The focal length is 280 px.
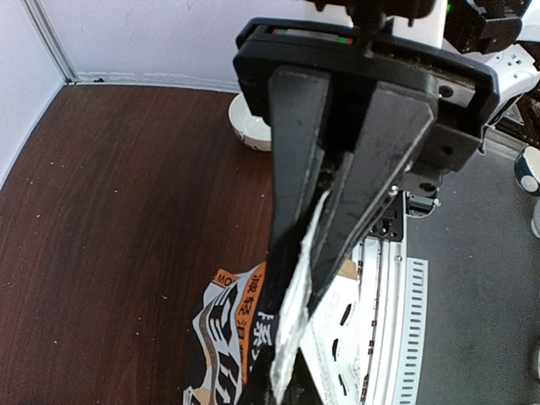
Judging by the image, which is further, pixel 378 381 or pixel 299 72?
pixel 378 381

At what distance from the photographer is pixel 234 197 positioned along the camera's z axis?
0.43 meters

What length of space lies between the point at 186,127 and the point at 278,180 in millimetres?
446

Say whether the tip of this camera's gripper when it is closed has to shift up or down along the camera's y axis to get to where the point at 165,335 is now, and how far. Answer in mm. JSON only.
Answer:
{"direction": "down", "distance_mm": 114}

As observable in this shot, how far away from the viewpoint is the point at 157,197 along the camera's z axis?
16.47 inches

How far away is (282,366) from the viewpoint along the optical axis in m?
0.07

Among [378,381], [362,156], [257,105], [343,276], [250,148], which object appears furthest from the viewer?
[250,148]

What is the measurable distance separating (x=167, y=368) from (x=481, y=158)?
27.20 inches

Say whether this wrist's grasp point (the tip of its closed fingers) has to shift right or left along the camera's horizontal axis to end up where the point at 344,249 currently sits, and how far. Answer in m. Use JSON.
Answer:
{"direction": "right", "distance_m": 0.018}

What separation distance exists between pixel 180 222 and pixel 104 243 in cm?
13.1

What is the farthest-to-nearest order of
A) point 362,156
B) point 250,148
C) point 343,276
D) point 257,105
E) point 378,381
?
point 250,148 → point 378,381 → point 343,276 → point 257,105 → point 362,156

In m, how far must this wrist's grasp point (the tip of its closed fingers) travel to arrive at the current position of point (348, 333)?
0.12

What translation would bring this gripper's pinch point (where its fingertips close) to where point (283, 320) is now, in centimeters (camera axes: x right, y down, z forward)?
(0.1, -2.3, -1.9)

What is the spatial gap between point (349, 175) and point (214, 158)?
0.40 m

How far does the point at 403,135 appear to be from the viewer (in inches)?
2.86

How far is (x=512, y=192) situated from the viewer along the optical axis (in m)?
0.47

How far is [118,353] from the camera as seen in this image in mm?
320

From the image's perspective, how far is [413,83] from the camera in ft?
0.24

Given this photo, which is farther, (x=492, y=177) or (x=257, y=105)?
(x=492, y=177)

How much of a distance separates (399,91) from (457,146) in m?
0.04

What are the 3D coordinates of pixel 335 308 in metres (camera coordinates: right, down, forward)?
(0.038, 0.065, 0.179)

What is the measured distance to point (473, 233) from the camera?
1.390 feet

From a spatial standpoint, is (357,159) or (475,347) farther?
(475,347)

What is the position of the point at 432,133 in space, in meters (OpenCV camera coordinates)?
(0.060, -0.030, 0.096)

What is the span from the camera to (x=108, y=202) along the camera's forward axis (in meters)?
0.41

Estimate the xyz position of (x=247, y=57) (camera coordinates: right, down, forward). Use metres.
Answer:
(-0.011, -0.054, 0.090)
